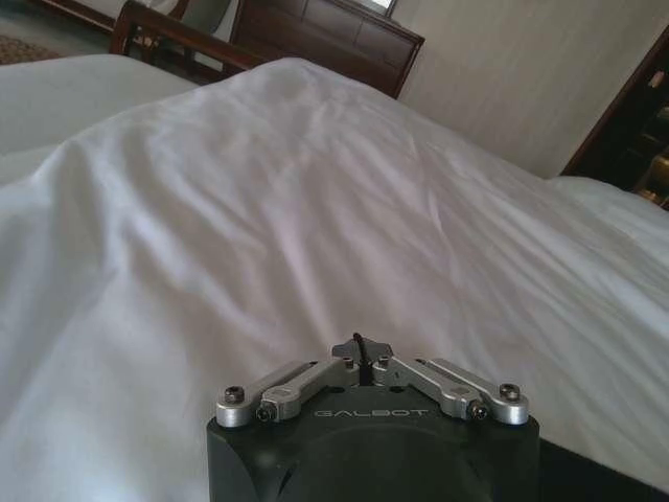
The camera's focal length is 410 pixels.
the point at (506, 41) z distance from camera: 297 cm
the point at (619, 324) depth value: 51 cm
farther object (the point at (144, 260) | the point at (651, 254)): the point at (651, 254)
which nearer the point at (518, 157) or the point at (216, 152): the point at (216, 152)
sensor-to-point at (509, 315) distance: 42 cm
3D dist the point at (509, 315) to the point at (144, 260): 34 cm
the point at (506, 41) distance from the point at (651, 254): 255 cm
